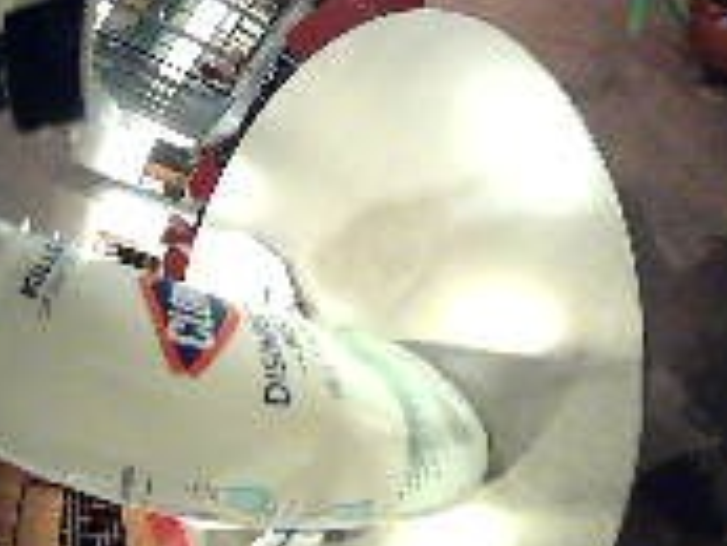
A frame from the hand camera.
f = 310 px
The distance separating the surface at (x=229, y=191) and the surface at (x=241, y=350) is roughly 24.4 inches.
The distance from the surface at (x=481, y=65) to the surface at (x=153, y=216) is 240.3 inches.
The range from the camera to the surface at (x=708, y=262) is 18.9 inches.
